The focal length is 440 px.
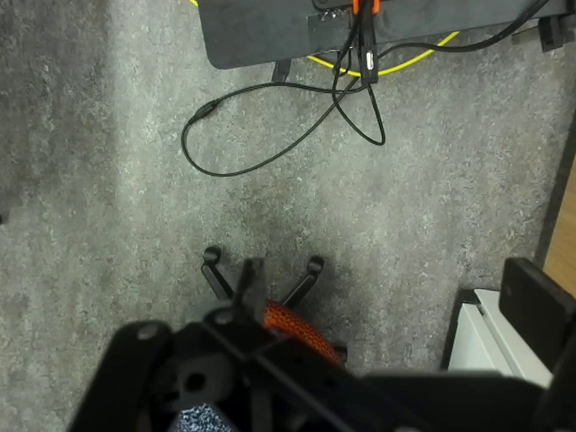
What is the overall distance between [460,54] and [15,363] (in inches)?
83.53

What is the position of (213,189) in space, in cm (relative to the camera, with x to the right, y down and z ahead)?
(-25.3, -8.9, 149.5)

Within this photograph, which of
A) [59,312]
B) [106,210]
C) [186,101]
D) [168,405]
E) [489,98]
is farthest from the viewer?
[59,312]

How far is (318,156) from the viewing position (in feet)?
4.50

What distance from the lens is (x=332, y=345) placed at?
156.2cm

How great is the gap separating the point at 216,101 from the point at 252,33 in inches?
34.95

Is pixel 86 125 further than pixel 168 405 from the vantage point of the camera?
Yes

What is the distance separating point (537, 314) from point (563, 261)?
3.864 ft

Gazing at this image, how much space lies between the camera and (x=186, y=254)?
159.8 centimetres

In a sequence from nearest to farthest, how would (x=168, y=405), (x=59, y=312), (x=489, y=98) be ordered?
(x=168, y=405) → (x=489, y=98) → (x=59, y=312)

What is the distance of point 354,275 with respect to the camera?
4.821 ft

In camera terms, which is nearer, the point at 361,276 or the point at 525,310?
the point at 525,310

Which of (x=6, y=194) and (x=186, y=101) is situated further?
(x=6, y=194)

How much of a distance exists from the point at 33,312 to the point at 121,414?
205.5cm

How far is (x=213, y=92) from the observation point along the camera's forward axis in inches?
54.76

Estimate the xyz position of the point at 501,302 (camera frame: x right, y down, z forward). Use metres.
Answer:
(0.078, 0.031, 0.159)

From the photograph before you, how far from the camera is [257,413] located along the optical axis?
0.10 metres

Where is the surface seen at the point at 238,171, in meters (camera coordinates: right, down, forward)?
(-0.162, -0.147, 1.447)

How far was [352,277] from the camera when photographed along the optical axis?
4.833 ft

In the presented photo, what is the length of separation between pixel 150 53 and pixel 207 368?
146.6 centimetres

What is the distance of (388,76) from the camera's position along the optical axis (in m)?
1.26

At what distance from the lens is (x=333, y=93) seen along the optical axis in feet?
4.07

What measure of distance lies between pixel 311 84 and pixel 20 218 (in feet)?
4.02
